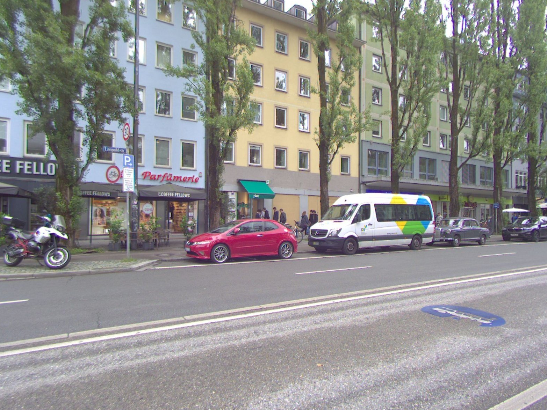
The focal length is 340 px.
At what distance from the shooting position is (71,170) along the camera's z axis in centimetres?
1335

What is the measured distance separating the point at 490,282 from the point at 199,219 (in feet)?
59.8

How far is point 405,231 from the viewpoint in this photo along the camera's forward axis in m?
16.4

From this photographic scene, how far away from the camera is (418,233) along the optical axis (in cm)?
1704

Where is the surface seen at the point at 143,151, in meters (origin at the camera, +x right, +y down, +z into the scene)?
(-8.01, -3.17, 20.84)

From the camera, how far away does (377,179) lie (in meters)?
30.2

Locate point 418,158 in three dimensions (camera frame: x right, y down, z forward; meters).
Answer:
(15.71, -4.81, 38.24)

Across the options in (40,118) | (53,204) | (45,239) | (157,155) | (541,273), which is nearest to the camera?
(541,273)

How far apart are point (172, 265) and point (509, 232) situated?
77.1 ft

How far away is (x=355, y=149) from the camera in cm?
3069

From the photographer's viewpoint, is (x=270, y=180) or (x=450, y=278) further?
(x=270, y=180)

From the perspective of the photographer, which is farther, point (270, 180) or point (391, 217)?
point (270, 180)

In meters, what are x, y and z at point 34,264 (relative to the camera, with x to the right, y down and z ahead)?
(-6.67, 1.60, 9.29)

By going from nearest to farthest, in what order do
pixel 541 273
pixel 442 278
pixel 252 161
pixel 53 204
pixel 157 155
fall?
pixel 442 278 → pixel 541 273 → pixel 53 204 → pixel 157 155 → pixel 252 161

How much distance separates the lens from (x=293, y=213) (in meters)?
26.9

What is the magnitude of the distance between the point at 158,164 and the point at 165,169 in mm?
500

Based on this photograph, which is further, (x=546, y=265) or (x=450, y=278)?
(x=546, y=265)

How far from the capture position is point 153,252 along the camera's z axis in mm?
13021

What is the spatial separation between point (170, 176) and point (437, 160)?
92.8 feet

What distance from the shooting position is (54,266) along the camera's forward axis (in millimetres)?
8918

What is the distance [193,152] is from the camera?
2270 centimetres

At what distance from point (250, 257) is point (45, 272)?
6294mm

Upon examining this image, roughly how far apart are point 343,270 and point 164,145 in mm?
16138
